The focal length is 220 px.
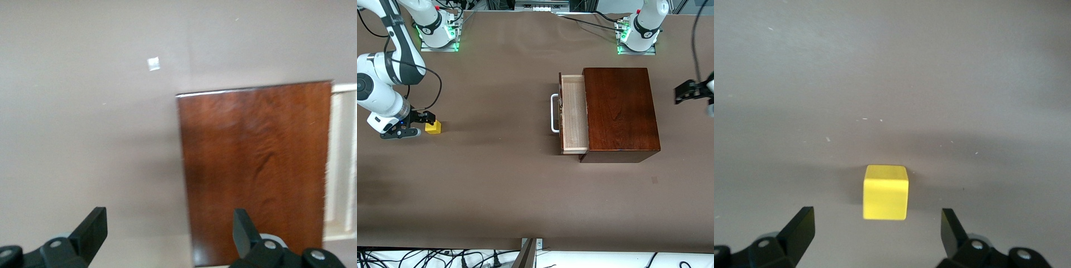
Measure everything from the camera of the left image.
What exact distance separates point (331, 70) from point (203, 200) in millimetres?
464

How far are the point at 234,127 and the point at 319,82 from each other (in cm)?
15.3

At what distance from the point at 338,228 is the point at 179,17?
24.02 inches

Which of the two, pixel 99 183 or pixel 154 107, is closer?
pixel 154 107

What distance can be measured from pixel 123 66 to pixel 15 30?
27.8 centimetres

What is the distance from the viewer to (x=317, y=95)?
0.352 meters

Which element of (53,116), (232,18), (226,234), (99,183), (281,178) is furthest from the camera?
(99,183)

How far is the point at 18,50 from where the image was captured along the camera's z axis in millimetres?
542

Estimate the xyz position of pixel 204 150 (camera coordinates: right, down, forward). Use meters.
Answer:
(0.043, 0.024, 0.375)

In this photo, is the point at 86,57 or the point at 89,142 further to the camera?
the point at 89,142

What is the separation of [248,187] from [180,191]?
268 mm

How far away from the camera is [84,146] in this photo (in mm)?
595

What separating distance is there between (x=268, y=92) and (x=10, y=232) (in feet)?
2.691

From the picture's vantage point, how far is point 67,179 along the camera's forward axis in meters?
0.617

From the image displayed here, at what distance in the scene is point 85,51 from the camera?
0.540 metres

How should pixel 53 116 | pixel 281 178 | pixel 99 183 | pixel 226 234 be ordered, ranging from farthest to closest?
pixel 99 183, pixel 53 116, pixel 226 234, pixel 281 178

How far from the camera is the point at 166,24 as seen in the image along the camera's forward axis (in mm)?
523

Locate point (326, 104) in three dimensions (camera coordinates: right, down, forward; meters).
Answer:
(0.242, -0.054, 0.355)

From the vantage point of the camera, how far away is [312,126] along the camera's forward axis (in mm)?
364

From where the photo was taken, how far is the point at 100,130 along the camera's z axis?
0.584 metres

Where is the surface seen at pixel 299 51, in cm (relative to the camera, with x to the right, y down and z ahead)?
(29.7, -20.9, 53.2)

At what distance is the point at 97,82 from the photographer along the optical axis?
1.825 feet

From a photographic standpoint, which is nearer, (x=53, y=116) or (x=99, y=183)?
(x=53, y=116)
